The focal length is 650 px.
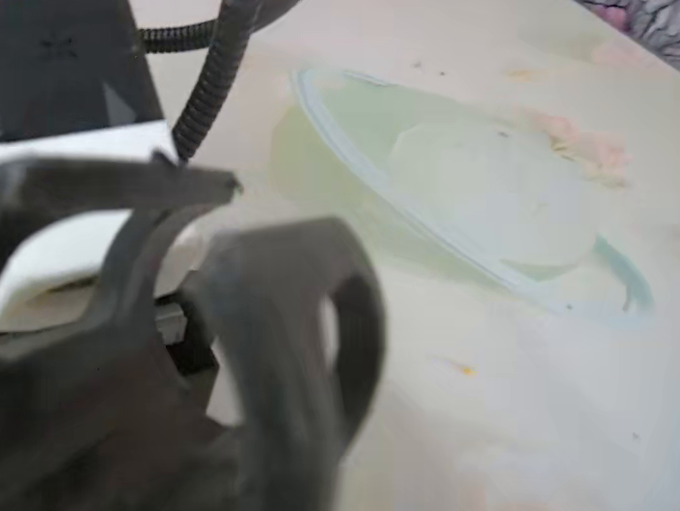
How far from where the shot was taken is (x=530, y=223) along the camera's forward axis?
454 millimetres

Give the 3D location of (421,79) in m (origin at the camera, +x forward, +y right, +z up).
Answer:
(0.562, 0.055, 0.128)

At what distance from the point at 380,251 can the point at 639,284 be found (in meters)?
0.136

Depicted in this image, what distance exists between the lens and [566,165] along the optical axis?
51.2 centimetres

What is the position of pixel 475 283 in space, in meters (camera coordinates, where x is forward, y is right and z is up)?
(0.402, 0.065, -0.014)

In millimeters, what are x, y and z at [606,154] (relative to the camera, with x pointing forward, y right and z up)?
(533, 165, 65)

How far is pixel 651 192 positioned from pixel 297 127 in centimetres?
22.1

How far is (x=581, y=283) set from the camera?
16.67 inches

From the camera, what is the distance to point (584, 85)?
1.977ft

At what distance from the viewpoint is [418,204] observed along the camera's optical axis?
0.445 m

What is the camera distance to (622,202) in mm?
492

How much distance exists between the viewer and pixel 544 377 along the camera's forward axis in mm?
363

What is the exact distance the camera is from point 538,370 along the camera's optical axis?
1.201ft

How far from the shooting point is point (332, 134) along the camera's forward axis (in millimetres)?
480
